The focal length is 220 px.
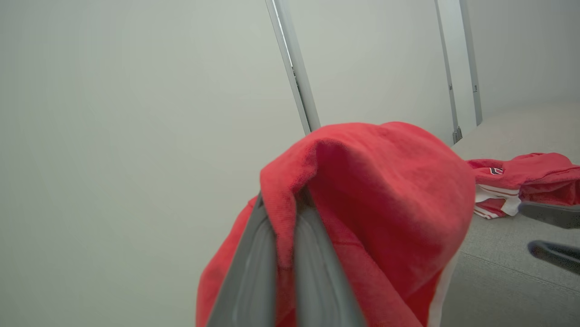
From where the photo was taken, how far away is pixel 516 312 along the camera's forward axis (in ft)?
1.05

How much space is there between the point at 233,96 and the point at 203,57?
0.12 meters

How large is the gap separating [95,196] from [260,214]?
1.866 ft

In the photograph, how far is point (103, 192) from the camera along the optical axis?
0.47 meters

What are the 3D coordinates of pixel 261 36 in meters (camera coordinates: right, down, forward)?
(-0.088, -0.361, 0.660)

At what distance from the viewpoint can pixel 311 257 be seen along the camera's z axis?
61 millimetres

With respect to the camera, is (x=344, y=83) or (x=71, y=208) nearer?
(x=71, y=208)

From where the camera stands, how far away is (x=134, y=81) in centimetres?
49.4

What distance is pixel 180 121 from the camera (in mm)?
551

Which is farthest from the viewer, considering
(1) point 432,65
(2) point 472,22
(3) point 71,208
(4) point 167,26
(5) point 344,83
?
(1) point 432,65

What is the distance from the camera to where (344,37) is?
838 mm

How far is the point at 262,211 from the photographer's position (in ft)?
0.25

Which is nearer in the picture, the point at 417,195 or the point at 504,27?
the point at 417,195

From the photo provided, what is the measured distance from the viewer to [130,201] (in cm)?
49.8

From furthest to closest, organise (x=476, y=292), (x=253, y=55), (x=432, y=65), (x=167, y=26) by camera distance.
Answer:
1. (x=432, y=65)
2. (x=253, y=55)
3. (x=167, y=26)
4. (x=476, y=292)

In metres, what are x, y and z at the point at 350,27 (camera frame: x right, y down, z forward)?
(0.233, -0.503, 0.853)

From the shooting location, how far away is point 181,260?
0.56 meters

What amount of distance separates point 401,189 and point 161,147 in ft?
1.86

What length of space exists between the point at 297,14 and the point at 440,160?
761mm

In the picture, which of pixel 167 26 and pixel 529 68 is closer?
pixel 167 26

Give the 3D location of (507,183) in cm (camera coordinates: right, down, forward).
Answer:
(38.3, 4.7, 37.7)

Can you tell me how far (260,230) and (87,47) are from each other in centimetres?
61.7

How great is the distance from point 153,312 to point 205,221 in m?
0.25
